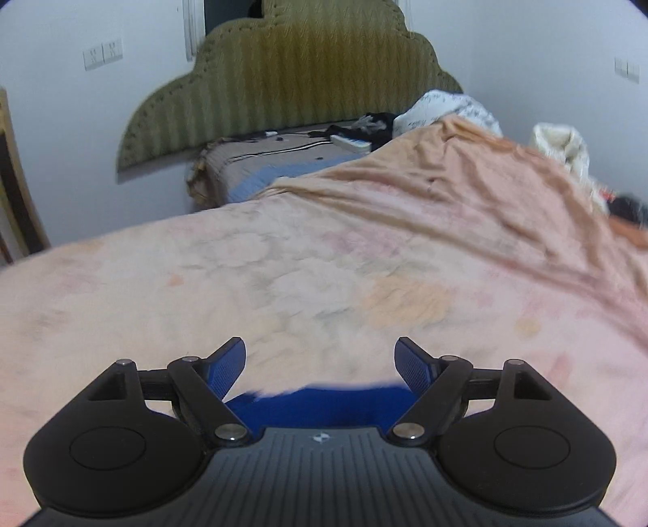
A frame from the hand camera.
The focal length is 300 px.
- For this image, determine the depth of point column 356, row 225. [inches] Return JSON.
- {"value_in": 18.8}
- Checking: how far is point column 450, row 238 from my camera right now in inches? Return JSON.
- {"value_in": 16.5}
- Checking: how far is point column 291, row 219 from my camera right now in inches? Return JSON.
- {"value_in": 20.1}
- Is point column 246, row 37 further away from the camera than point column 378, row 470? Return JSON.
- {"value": true}
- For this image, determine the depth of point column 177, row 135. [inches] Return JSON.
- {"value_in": 42.3}
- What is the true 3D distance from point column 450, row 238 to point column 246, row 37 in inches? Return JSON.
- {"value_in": 47.2}
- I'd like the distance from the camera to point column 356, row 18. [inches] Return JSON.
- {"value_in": 43.8}
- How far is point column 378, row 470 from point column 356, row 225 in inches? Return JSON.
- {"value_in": 17.5}
